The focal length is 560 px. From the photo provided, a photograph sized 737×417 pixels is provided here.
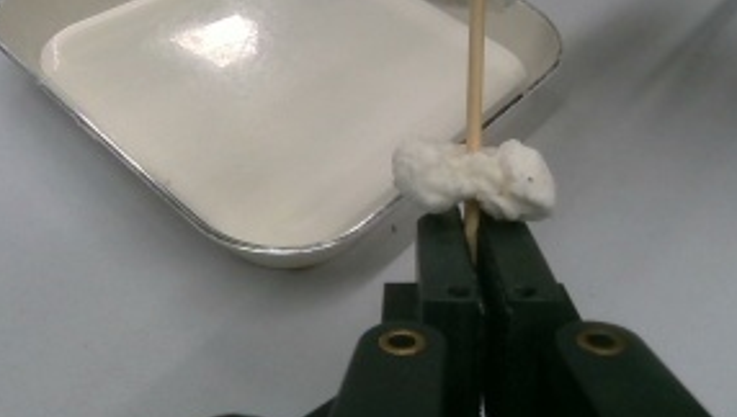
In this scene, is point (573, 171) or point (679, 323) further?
point (573, 171)

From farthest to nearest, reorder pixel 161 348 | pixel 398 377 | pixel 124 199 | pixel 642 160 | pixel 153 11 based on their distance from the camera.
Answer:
pixel 153 11, pixel 642 160, pixel 124 199, pixel 161 348, pixel 398 377

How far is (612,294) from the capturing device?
15.6 cm

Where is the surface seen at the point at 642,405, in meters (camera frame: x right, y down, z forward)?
(0.029, 0.021, 0.056)

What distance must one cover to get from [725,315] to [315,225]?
4.79 inches

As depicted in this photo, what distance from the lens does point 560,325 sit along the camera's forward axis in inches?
2.89

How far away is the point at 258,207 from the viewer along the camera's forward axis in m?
0.17

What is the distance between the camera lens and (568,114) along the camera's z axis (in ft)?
0.67

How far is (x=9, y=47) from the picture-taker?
17.3 cm

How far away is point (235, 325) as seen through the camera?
143mm

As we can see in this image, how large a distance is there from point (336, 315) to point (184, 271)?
0.139 feet

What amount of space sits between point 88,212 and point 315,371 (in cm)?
8.0

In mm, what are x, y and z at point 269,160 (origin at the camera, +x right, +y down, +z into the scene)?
(-30, -15, 177)

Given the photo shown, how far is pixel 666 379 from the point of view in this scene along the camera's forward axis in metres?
0.06

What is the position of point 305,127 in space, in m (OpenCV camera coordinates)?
(-0.020, -0.027, 0.187)

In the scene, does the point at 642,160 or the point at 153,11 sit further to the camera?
the point at 153,11

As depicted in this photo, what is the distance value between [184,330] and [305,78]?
100 mm

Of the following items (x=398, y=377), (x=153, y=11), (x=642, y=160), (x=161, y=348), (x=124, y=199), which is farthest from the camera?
(x=153, y=11)

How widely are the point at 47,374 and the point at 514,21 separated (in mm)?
190

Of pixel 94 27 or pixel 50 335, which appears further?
pixel 94 27

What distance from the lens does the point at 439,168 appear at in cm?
9.7

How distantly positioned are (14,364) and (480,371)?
0.369 ft

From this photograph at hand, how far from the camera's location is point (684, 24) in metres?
0.25
